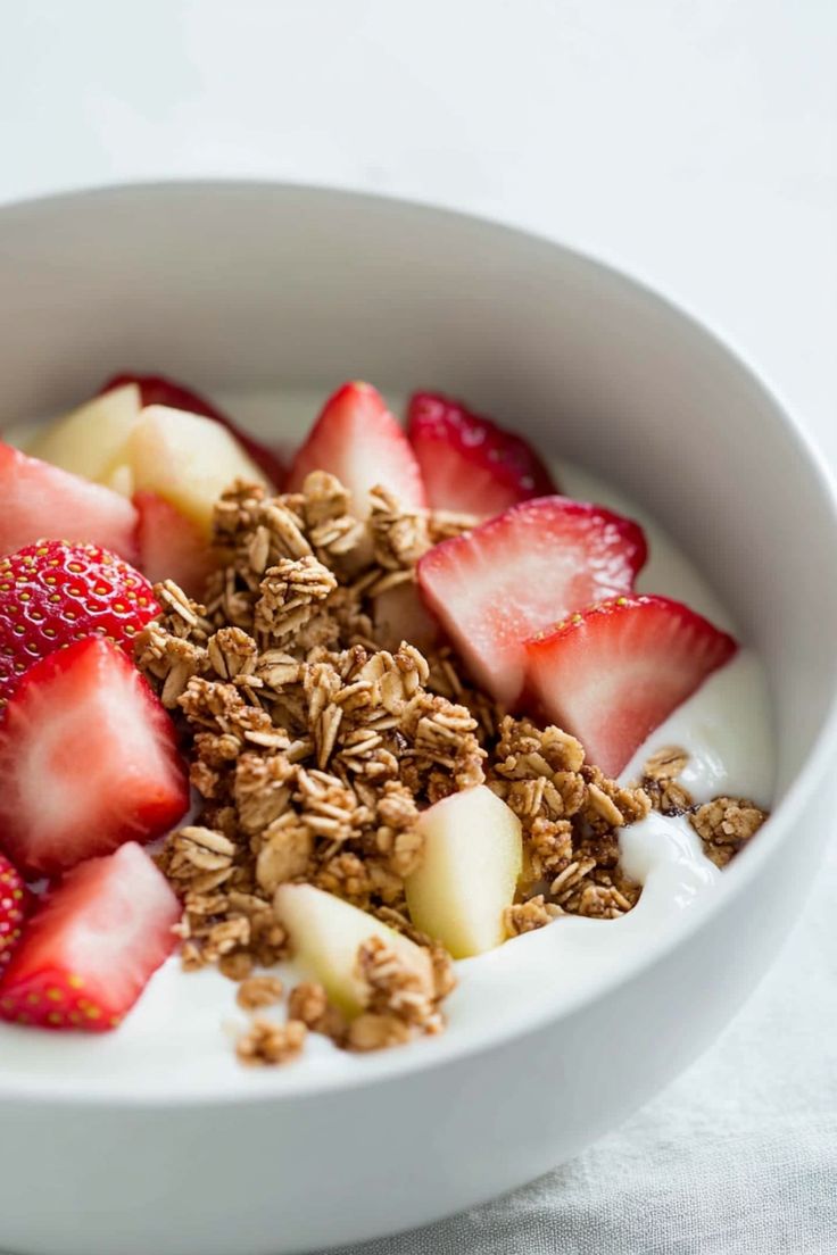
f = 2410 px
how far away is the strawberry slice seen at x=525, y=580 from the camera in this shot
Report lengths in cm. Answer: Approximately 33.6 cm.
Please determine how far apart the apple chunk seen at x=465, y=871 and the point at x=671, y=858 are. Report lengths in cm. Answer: Straight line: 2.8 cm.
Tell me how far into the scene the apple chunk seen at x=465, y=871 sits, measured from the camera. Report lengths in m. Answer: I'd say 0.299 m.
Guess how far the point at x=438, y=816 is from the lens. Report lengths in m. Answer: Around 0.302 m.
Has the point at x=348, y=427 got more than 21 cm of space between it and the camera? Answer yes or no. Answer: Yes
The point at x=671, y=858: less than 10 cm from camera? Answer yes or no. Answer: No
